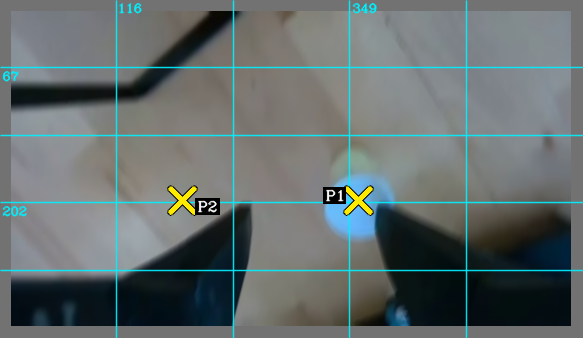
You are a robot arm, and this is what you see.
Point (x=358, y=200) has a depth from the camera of 11.1 cm.
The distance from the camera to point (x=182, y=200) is 19.5 cm.
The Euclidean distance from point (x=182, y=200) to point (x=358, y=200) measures 13.2 cm.
